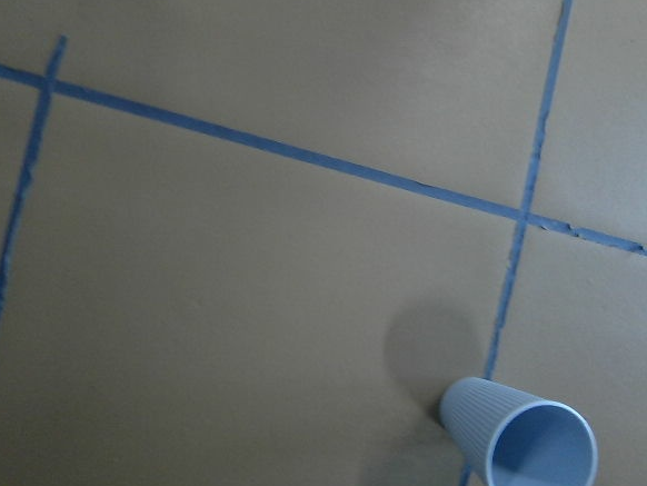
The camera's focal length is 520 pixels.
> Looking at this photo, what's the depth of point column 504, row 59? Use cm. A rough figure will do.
Approximately 45 centimetres.
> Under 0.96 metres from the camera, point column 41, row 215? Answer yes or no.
Yes.
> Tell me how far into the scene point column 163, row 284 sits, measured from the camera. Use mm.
Approximately 403 millimetres.
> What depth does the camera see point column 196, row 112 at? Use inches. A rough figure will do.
Approximately 16 inches.
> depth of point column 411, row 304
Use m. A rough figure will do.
Approximately 0.44 metres.
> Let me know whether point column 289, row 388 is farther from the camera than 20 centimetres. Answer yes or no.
Yes.
